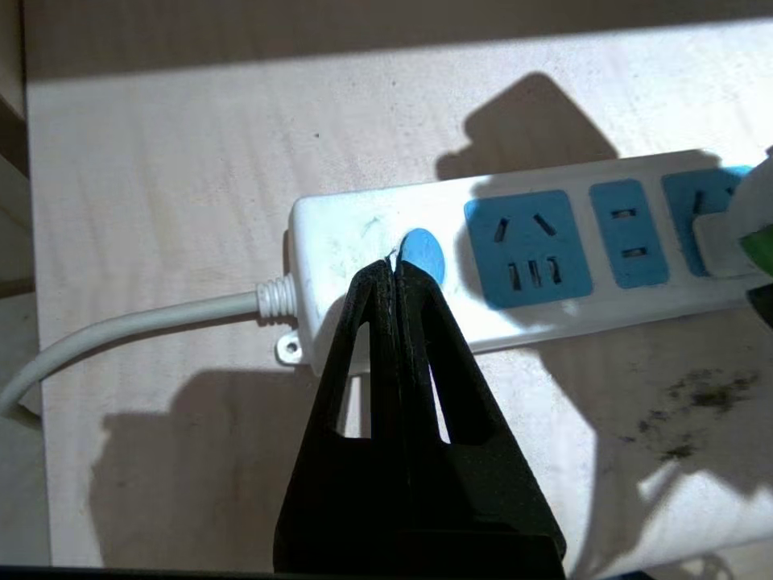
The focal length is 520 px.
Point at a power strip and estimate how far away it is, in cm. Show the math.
Pixel: (568, 240)
Edges: (504, 174), (527, 342)
Size in the image = √((527 - 504)² + (342 - 174)²) = 170 px
Real size ≈ 5.7 cm
Depth = focal length × real size / size in the image = 520 × 5.7 / 170 = 17.4 cm
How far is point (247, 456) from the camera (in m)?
0.18
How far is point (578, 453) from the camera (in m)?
0.19
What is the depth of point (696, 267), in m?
0.17
